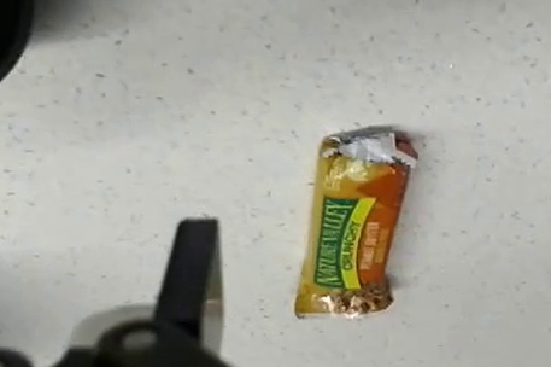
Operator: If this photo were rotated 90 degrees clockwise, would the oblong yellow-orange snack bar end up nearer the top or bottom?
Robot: bottom
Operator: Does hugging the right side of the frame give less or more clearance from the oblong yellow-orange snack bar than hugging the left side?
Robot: less
